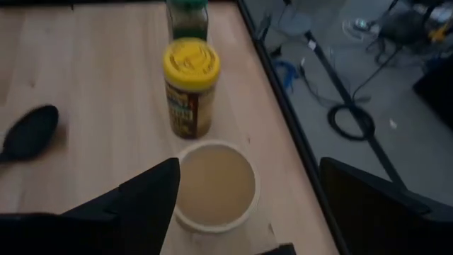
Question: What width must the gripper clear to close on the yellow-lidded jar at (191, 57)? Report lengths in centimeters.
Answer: I'd put it at 4.3 centimeters.

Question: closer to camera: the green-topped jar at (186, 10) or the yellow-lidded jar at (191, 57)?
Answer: The yellow-lidded jar is the nearer one.

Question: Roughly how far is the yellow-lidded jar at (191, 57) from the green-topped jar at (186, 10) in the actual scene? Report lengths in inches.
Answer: 3.2 inches or so.

